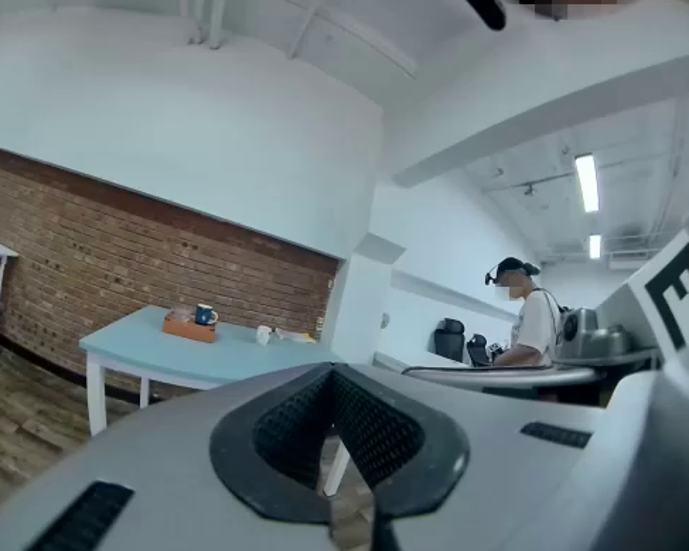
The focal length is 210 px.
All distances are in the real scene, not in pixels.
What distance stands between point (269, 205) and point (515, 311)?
4.37 meters

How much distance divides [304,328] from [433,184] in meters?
2.00

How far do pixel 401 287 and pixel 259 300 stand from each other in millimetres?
1338

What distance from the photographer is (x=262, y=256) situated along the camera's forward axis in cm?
144.0

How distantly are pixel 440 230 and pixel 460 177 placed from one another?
3.200ft

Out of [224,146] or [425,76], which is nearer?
[224,146]

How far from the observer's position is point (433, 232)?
84.21 inches

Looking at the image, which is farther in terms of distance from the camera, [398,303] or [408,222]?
[398,303]

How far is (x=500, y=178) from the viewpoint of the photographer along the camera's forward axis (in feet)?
7.58

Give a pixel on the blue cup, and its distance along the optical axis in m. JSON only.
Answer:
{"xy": [204, 314], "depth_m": 0.871}

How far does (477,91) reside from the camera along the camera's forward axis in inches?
39.42

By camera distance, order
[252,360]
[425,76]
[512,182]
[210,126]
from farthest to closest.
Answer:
1. [512,182]
2. [425,76]
3. [210,126]
4. [252,360]

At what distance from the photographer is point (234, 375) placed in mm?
681

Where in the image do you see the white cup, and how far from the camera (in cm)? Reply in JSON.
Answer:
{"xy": [262, 334], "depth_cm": 110.0}

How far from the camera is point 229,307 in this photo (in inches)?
52.34

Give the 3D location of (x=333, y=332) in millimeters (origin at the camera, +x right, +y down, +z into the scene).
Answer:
(-79, 420, 1537)

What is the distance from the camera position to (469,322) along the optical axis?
2.79m

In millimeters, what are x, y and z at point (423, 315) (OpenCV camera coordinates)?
(872, 447, 2292)

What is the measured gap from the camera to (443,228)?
2.23 metres
